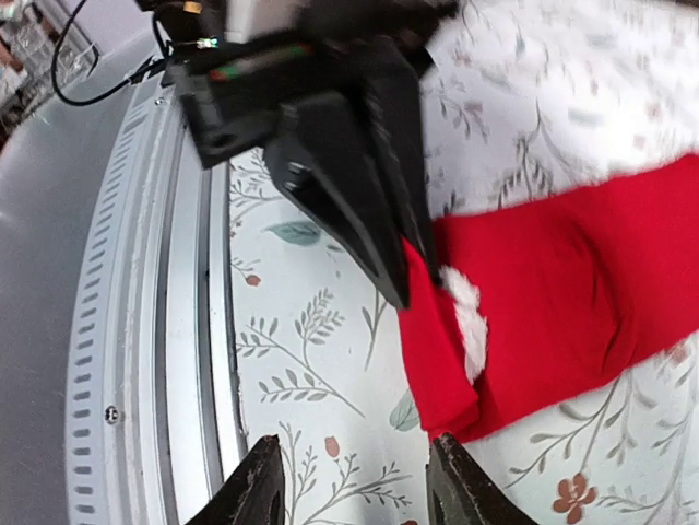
three-part fingertip move to the red fabric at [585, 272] (mm; positive means right and down and forward): [92, -28, 51]
